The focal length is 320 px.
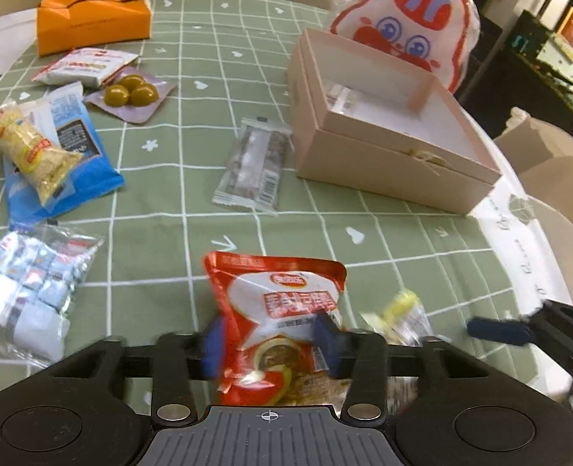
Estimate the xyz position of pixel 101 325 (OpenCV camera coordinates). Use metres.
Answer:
(-0.100, 0.050, 0.150)

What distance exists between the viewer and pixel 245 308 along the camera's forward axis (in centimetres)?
13.8

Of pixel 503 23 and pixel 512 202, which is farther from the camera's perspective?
pixel 503 23

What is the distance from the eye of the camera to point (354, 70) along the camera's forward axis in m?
0.366

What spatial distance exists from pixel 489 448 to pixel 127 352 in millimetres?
93

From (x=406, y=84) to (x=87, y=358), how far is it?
17.49 inches

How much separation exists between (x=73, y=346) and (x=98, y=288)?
0.121 feet

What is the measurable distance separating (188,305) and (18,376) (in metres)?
0.110

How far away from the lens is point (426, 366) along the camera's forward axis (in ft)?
0.242

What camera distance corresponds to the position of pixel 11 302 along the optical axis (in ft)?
0.405

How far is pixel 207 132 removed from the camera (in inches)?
10.26

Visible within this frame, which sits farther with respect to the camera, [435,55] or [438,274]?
[435,55]

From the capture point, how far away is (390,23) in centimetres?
35.5

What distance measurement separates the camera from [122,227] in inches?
7.36

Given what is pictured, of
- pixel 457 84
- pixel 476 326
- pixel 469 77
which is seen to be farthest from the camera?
pixel 469 77

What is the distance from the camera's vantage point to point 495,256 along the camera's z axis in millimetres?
285

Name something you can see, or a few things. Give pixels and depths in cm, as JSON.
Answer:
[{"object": "red snack pouch", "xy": [280, 305], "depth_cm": 14.2}]

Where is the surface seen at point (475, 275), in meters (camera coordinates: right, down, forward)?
(0.174, 0.037, 0.259)
